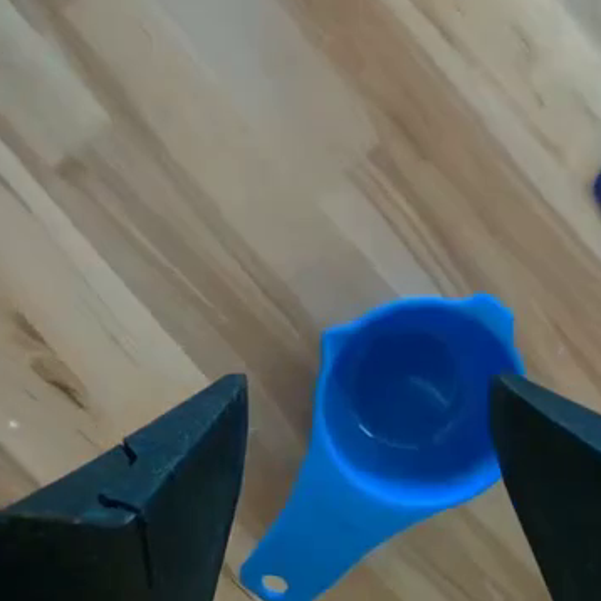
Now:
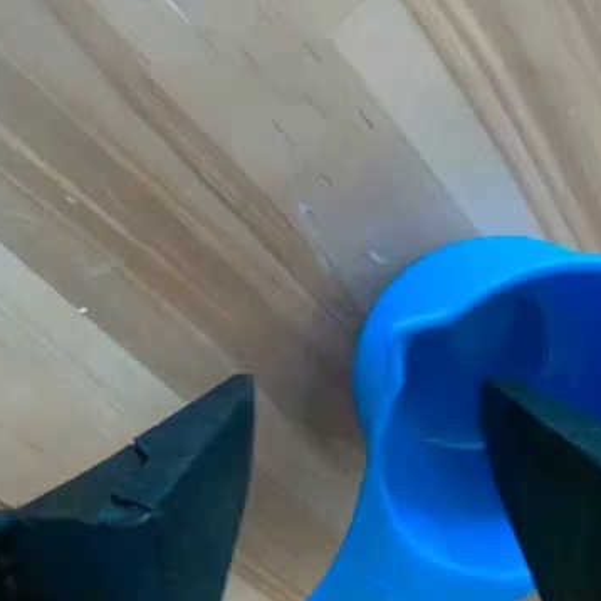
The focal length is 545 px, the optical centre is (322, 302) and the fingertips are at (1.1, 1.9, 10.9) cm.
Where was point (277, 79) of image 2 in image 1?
[290, 222]
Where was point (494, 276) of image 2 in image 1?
[378, 304]
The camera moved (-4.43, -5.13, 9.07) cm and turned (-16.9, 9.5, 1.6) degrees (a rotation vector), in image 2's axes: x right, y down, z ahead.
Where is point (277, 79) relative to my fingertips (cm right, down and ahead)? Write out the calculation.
Same point in image 1: (290, 222)
Lens distortion: small
With the camera's turn undone = (290, 222) rotated by (16.9, -9.5, -1.6) degrees = (184, 42)
Disparity in x = 184 - 277 = -93 px
Pixels from centre = 184 - 322 = -138 px
Depth = (focal length · move right - pixels from centre · move ahead) / disparity = (545 · (-4.43) - (-138) · 9.07) / (-93) = (-2414.35 - (-1251.66)) / (-93) = -1162.69 / (-93) = 12.5 cm
Right of the camera = (x - centre x) · depth / focal length = (277 - 322) · 12.5 / 545 = -1.0 cm
Down from the camera = (y - centre y) · depth / focal length = (79 - 302) · 12.5 / 545 = -5.1 cm
From the fingertips = (right, down, depth) - fingertips = (-1.0, -5.1, 12.5) - (1.1, 1.9, 10.9) = (-2.1, -7.0, 1.6) cm
Between the fingers? no
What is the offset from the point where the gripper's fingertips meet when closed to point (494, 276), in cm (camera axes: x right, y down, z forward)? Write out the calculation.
Same point in image 1: (378, 304)
Lens distortion: small
With the camera's turn undone = (378, 304) rotated by (16.9, -9.5, -1.6) degrees = (285, 138)
Disparity in x = 285 - 494 = -209 px
Pixels from centre = 285 - 322 = -37 px
Depth = (focal length · move right - pixels from centre · move ahead) / disparity = (545 · (-4.43) - (-37) · 9.07) / (-209) = (-2414.35 - (-335.59)) / (-209) = -2078.76 / (-209) = 9.9 cm
Right of the camera = (x - centre x) · depth / focal length = (494 - 322) · 9.9 / 545 = 3.1 cm
Down from the camera = (y - centre y) · depth / focal length = (276 - 302) · 9.9 / 545 = -0.5 cm
From the fingertips = (right, down, depth) - fingertips = (3.1, -0.5, 9.9) - (1.1, 1.9, 10.9) = (2.0, -2.4, -1.0) cm
Between the fingers? no
